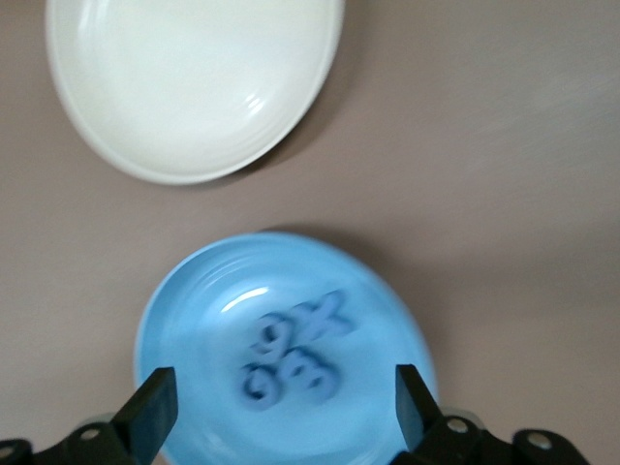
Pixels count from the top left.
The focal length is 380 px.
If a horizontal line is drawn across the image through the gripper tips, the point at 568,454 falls below it.
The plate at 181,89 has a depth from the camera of 0.25m.
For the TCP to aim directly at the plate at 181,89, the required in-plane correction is 0.08m left and 0.15m up.
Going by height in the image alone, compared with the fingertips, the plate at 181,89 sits higher.
